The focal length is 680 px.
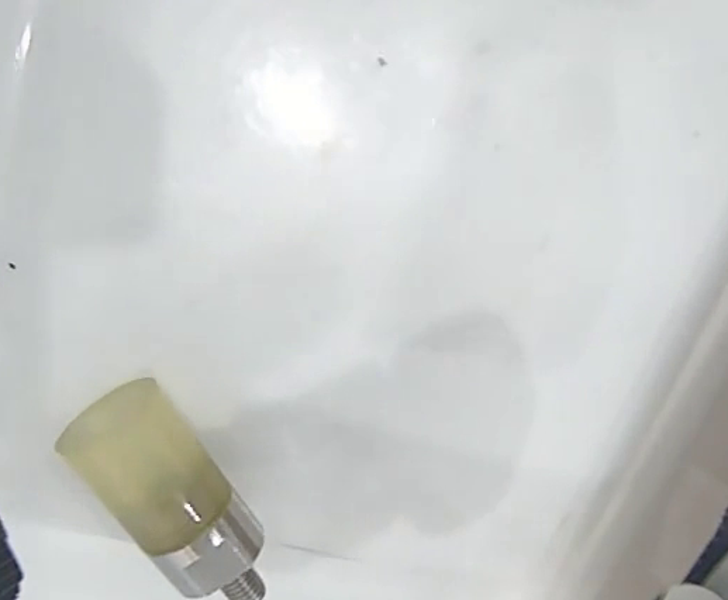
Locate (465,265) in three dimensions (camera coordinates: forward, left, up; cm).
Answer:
(16.6, -2.2, 0.7)

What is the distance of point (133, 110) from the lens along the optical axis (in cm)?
14.2

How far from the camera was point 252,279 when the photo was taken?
155mm

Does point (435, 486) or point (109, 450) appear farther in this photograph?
point (435, 486)

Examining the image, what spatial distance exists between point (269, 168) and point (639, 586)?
5.85 inches

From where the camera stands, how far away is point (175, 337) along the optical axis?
0.15m

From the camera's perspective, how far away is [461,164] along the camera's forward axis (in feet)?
0.52

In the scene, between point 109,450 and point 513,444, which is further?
point 513,444

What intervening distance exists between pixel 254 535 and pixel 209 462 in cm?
2.3

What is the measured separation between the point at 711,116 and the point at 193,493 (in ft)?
0.51

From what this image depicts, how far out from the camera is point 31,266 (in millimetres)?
144

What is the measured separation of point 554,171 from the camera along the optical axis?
16.5cm

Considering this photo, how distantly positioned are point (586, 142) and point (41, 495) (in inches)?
6.11

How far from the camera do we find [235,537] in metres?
0.16

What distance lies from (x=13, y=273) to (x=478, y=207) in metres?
0.10

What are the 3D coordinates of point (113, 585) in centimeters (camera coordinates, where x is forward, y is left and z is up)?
(16.6, 6.8, -7.5)

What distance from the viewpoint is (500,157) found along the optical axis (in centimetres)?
16.1

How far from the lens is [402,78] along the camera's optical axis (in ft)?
0.50

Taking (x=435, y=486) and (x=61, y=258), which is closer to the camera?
(x=61, y=258)

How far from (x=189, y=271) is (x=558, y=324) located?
92mm

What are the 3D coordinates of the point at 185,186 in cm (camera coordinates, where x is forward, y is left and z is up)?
(14.8, 3.9, 2.3)
